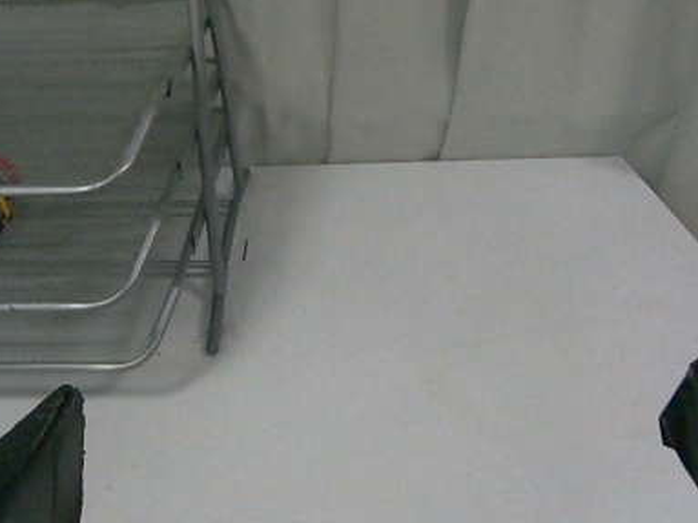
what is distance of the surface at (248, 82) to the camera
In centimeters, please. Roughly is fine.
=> Somewhere near 67 centimeters.
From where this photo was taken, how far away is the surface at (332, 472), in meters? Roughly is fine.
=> Roughly 0.42 meters.
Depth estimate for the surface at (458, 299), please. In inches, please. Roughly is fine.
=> It's 22 inches away.
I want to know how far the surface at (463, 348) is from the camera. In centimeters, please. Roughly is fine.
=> Somewhere near 51 centimeters.
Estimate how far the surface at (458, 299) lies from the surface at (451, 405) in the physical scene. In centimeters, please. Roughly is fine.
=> Roughly 11 centimeters in a straight line.
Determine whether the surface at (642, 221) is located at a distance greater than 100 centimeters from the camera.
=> No.
